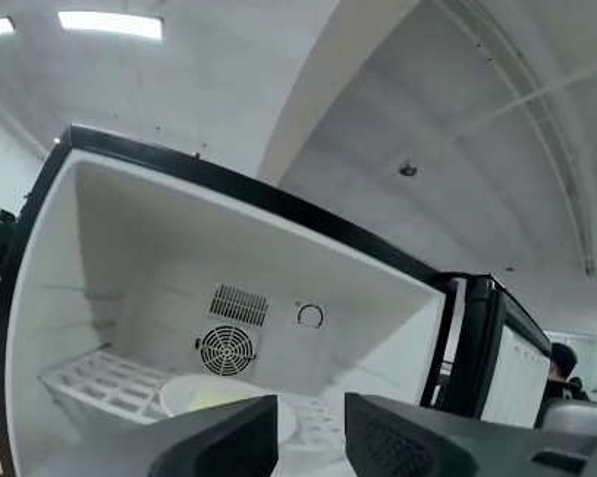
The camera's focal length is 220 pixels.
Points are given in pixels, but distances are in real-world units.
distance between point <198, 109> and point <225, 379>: 3.9 metres
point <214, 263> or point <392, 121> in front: Point <214, 263>
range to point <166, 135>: 3.9 metres
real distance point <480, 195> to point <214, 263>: 3.8 metres
